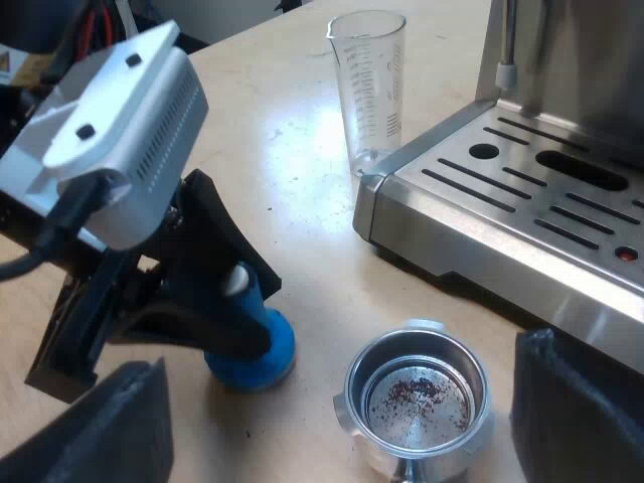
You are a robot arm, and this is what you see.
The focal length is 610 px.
Prompt: The spot at (505, 135) vs the spot at (164, 449): is the first one farther from the camera?
Response: Yes.

Prompt: How far is the spot at (178, 193) located from the spot at (164, 449), in meters? Digits only.
Response: 0.201

Prompt: How much more remote from the camera is the spot at (469, 391) than the spot at (111, 61), in meters? Digits only.
Response: 0.038

Prompt: Note to self: check how much farther the spot at (285, 63) is from the camera than the spot at (95, 398). Use meters. Digits only.
Response: 0.569

Prompt: Between the spot at (505, 135) and the spot at (95, 398), what's the distance, in meters? Digits only.
Response: 0.359

Prompt: the depth at the spot at (178, 193), in meters? Digits only.
Response: 0.291

